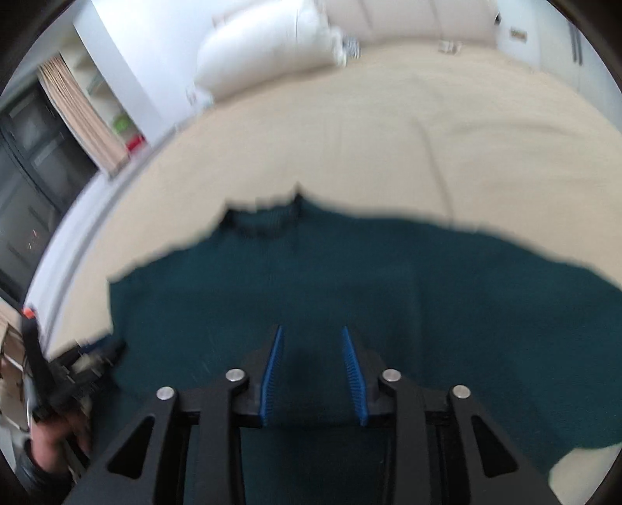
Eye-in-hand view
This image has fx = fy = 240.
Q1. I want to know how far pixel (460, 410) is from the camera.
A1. 56 millimetres

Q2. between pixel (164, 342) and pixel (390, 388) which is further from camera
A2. Pixel (164, 342)

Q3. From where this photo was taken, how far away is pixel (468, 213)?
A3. 186 millimetres

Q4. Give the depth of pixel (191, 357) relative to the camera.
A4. 174 millimetres

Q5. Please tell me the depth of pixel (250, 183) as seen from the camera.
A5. 328 millimetres

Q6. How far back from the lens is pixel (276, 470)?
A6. 114 millimetres

